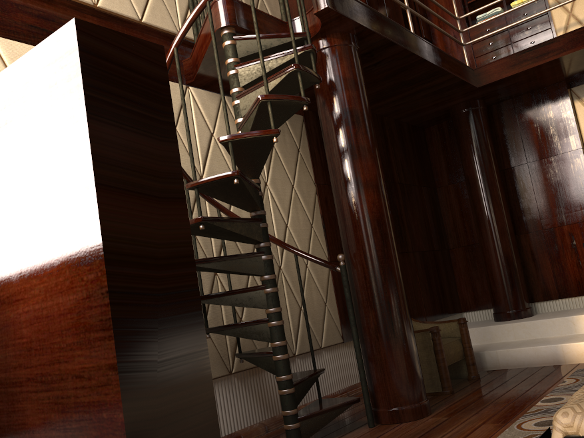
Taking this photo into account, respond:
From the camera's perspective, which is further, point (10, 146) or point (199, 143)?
point (199, 143)

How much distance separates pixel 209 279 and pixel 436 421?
1.47m

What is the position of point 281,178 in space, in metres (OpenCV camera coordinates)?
(-0.08, -0.29, 4.21)

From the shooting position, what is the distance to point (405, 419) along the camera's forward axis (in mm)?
3096

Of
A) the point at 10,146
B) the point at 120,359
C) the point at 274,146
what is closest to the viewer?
the point at 120,359

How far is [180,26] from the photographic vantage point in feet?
12.3

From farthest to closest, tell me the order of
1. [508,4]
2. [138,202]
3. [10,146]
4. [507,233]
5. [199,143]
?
[508,4] > [507,233] > [199,143] > [10,146] > [138,202]

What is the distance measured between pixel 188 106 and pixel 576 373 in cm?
288

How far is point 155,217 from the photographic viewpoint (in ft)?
5.46

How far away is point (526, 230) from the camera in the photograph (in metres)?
5.20

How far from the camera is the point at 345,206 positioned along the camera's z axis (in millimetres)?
3319

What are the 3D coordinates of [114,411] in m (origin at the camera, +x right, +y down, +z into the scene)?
(-0.44, 0.47, 1.47)

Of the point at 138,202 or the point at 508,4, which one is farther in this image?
the point at 508,4

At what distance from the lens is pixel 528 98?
5204 millimetres

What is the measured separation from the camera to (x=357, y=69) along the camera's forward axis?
11.3 feet

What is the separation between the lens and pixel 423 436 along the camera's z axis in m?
2.75

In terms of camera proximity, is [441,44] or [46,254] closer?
[46,254]

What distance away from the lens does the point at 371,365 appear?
3.21 meters

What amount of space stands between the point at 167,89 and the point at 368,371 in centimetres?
205

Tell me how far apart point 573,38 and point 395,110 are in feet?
4.81

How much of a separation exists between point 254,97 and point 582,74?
333 cm

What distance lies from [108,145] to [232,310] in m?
1.89

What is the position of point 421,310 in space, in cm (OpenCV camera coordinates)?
(109, 77, 491)
